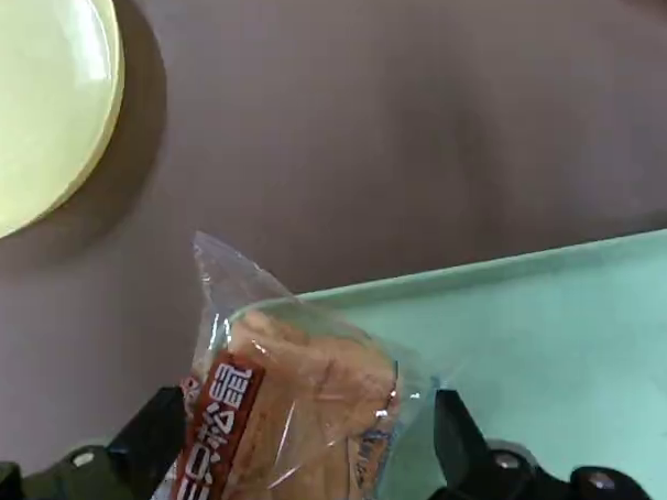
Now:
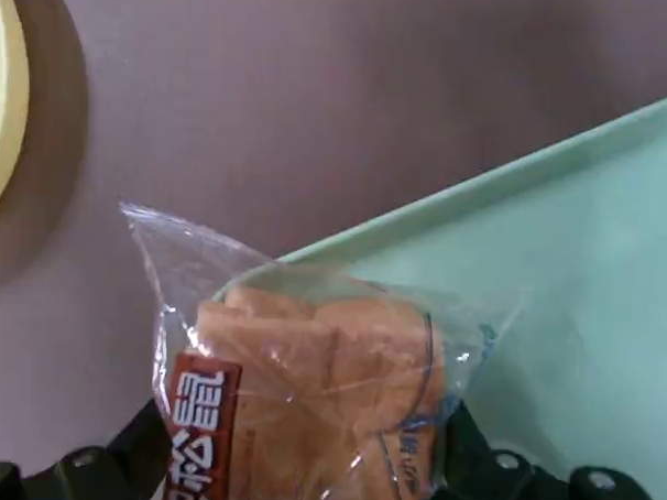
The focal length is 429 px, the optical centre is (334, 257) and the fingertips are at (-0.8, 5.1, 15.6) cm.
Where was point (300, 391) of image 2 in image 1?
[301, 394]
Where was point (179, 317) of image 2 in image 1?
[221, 323]
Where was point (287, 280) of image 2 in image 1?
[301, 313]
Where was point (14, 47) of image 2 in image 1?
[120, 69]
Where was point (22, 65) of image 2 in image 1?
[121, 83]
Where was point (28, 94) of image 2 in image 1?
[119, 107]
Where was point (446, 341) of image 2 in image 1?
[405, 382]
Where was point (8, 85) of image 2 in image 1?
[114, 98]
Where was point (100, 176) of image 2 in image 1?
[162, 184]
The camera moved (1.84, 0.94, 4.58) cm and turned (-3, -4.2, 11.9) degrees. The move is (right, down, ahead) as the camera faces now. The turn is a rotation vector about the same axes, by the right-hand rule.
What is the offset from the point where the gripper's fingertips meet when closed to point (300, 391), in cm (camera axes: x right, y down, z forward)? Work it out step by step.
Same point in image 1: (301, 394)
Lens distortion: small
With the camera's turn undone = (301, 394) rotated by (3, 4.2, -11.9) degrees = (359, 370)
Disparity in x = 359 - 300 = 59 px
Pixels from centre = 359 - 334 = 25 px
Depth = (focal length * move right - pixels from centre * move ahead) / disparity = (429 * 1.84 - 25 * 4.58) / 59 = (789.36 - 114.5) / 59 = 674.86 / 59 = 11.4 cm
Right of the camera = (x - centre x) * depth / focal length = (300 - 334) * 11.4 / 429 = -0.9 cm
Down from the camera = (y - centre y) * depth / focal length = (391 - 257) * 11.4 / 429 = 3.6 cm
From the fingertips = (right, down, depth) - fingertips = (-0.9, 3.6, 11.4) - (-0.8, 5.1, 15.6) = (-0.1, -1.5, -4.2) cm
Would closing now pinch that exact spot? no
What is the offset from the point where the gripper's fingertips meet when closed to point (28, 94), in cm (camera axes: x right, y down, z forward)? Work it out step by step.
Same point in image 1: (119, 107)
Lens distortion: small
With the camera's turn undone = (119, 107) rotated by (3, 4.2, -11.9) degrees = (126, 131)
Disparity in x = 126 - 28 = 98 px
Pixels from centre = 126 - 334 = -208 px
Depth = (focal length * move right - pixels from centre * move ahead) / disparity = (429 * 1.84 - (-208) * 4.58) / 98 = (789.36 - (-952.64)) / 98 = 1742 / 98 = 17.8 cm
Right of the camera ≈ -12.9 cm
Down from the camera ≈ -6.9 cm
From the fingertips = (right, down, depth) - fingertips = (-12.9, -6.9, 17.8) - (-0.8, 5.1, 15.6) = (-12.1, -12.0, 2.2) cm
Would closing now pinch that exact spot? no
